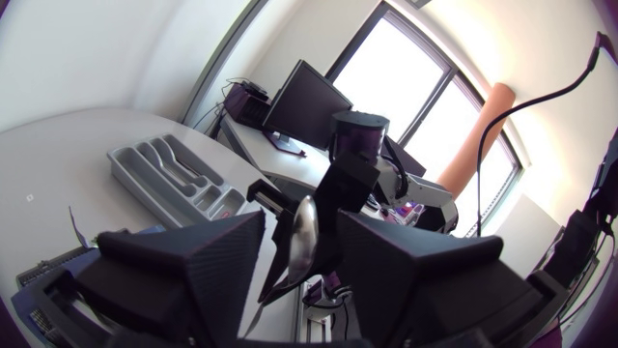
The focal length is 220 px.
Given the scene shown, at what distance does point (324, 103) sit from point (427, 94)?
157.1 centimetres

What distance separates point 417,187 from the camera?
296mm

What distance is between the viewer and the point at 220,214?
0.577m

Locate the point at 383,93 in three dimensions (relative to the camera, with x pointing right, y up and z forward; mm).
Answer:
(933, 716, 2240)

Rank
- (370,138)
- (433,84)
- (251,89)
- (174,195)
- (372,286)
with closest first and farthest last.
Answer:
(372,286) < (370,138) < (174,195) < (251,89) < (433,84)

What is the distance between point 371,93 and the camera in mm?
2249

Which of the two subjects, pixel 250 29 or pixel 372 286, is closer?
pixel 372 286

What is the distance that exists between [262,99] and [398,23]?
1840 mm

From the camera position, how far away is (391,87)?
87.24 inches

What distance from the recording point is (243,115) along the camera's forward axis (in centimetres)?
135.3

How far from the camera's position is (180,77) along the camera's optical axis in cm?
99.9

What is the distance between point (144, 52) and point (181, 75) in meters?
0.372

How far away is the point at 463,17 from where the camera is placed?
1.527 metres

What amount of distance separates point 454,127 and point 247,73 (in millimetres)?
2493

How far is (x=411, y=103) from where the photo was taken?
2.256 metres

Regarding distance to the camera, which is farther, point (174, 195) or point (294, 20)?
point (294, 20)

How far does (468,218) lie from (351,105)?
249.2cm

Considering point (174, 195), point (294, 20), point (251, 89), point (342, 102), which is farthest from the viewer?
point (294, 20)

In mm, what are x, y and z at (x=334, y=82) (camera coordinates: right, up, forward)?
(369, 800, 2223)

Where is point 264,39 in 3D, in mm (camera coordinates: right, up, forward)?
(-316, 1045, 1717)

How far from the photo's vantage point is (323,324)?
388mm

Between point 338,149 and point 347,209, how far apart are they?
0.069 m
